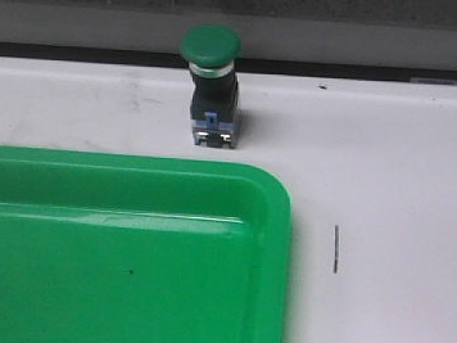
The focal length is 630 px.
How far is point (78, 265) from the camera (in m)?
0.382
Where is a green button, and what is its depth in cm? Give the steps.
Pixel: (209, 46)
Edges: (181, 46), (239, 46)
Span in pixels = 239 - 181 = 58 px
True span ~ 3.6 cm
Depth = focal length * true span / span in pixels = 630 * 3.6 / 58 = 39.1 cm
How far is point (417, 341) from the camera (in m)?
0.363
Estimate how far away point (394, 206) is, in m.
0.422
